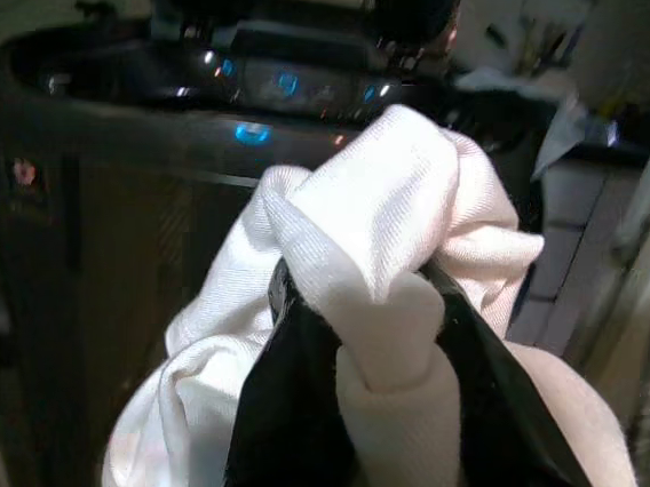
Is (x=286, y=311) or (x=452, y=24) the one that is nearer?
(x=286, y=311)

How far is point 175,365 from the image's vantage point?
0.103 m

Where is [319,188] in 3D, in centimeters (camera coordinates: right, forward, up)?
(-0.1, 7.4, 0.9)

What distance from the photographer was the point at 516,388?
0.064m

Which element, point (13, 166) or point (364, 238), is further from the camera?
point (13, 166)

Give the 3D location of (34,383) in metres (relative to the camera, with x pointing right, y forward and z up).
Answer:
(-0.294, 0.471, -0.142)

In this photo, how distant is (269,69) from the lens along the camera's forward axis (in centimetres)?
68.0

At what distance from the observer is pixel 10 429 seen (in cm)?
49.9

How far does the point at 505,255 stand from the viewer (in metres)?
0.102

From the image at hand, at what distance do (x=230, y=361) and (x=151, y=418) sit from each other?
0.026m

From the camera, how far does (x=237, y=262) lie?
111 mm

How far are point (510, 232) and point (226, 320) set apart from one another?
70mm

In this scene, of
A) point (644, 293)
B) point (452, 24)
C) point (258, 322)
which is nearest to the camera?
point (258, 322)

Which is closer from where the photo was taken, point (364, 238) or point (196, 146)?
point (364, 238)

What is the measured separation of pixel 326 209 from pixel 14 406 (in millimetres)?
555

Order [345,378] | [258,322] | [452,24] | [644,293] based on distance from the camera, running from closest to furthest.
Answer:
[345,378]
[258,322]
[644,293]
[452,24]

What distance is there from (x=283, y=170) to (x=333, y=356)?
0.154 feet

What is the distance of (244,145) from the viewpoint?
373 mm

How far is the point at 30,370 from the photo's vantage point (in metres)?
0.465

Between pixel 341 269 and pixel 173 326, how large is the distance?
7.4 centimetres

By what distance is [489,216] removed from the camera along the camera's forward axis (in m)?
0.099

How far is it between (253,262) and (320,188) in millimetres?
39

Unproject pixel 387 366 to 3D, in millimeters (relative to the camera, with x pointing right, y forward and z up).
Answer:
(8, 57, -15)
